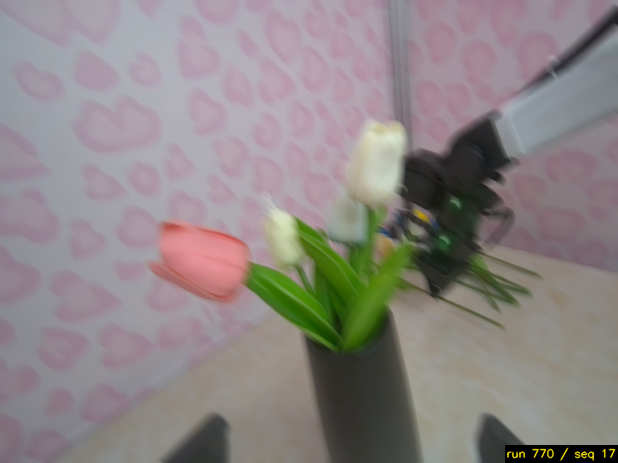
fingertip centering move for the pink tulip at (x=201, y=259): 6.8 centimeters to the left / 2.7 centimeters up
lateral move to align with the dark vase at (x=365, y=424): 1.5 centimeters to the right
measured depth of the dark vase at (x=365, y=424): 23.1 centimeters
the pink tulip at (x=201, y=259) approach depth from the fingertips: 6.4 centimeters
